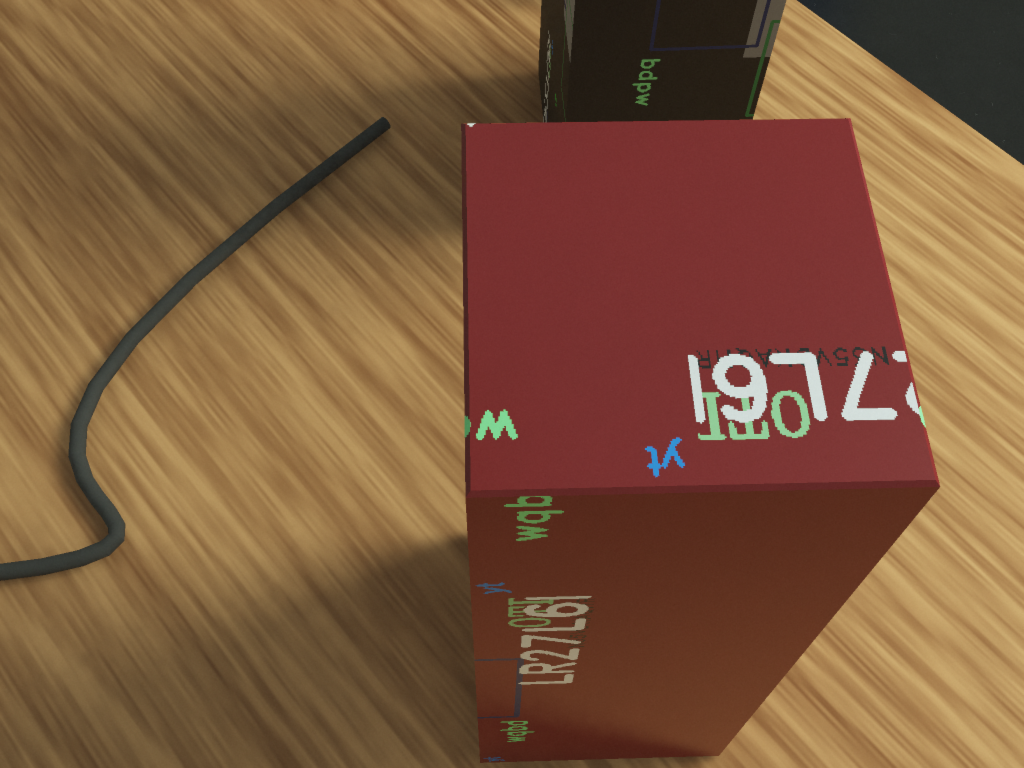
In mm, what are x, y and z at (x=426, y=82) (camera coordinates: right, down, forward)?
(-35, -125, 463)

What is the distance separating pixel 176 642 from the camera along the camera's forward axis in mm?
344

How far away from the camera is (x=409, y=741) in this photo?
33.0 centimetres

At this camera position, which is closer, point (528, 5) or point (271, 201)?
point (271, 201)

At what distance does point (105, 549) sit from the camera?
1.159 feet

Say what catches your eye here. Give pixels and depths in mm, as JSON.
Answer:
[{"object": "box", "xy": [671, 423], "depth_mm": 169}]

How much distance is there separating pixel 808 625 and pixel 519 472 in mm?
88

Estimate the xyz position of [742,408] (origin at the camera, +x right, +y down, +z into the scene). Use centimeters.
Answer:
(3.5, 0.4, 17.0)

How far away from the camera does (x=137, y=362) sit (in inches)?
15.49

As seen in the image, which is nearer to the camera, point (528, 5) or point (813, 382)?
point (813, 382)

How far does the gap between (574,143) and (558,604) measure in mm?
83

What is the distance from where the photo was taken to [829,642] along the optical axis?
1.137 ft

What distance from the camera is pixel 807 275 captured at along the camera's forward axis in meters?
0.183

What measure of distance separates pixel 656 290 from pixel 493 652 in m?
0.091

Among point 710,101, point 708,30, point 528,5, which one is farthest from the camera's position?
point 528,5

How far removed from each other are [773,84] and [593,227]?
309 mm

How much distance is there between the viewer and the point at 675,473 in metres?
0.165

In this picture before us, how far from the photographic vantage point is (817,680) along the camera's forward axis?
341 mm
